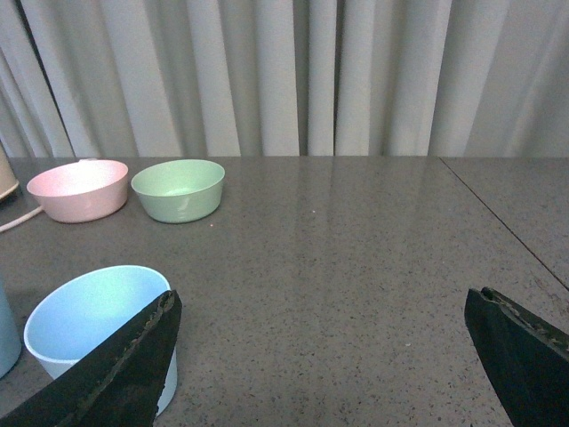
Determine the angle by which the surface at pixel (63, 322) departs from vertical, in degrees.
11
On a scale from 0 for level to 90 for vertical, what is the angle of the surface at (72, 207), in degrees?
76
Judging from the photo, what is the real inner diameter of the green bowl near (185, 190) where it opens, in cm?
11.4
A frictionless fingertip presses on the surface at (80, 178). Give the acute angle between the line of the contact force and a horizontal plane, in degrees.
33
